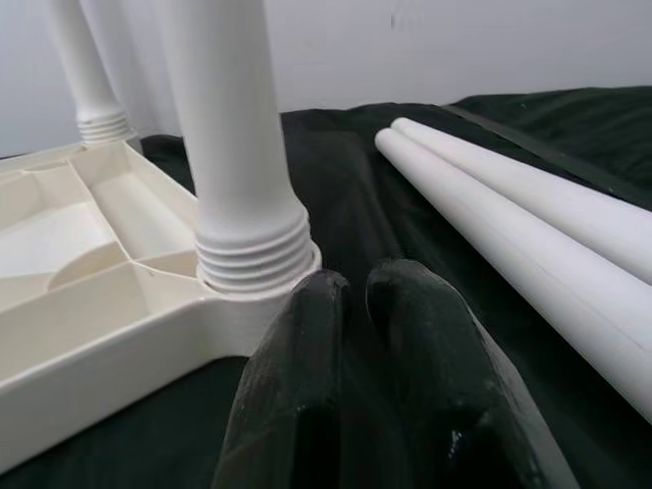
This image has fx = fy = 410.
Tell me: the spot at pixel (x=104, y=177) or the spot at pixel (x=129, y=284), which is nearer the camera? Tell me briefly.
The spot at pixel (x=129, y=284).

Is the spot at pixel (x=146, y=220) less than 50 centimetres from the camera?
yep

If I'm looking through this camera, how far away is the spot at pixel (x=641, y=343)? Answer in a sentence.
The camera is 11.2 centimetres from the spot at pixel (x=641, y=343).

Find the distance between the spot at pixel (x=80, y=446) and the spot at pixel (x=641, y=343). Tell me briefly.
Just about 17.1 centimetres.

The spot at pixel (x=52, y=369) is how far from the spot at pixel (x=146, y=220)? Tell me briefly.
approx 17.4 centimetres

